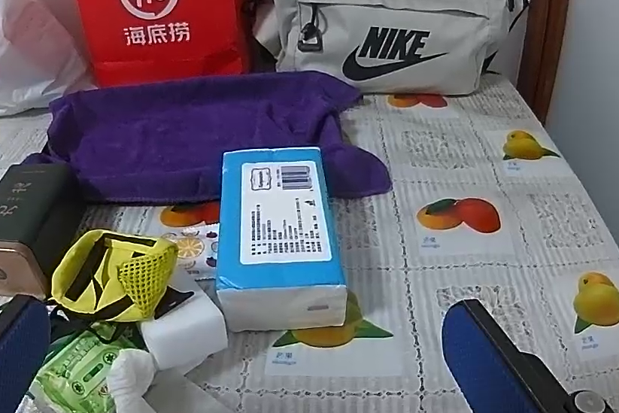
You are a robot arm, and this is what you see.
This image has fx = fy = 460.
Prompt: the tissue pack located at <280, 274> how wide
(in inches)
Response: Best guess: 3.3 in.

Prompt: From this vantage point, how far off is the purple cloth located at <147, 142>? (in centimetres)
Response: Estimated at 55.4 cm.

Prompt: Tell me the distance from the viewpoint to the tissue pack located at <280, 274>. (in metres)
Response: Around 0.307 m.

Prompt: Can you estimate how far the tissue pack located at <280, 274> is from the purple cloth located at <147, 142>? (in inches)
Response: ~11.9 in

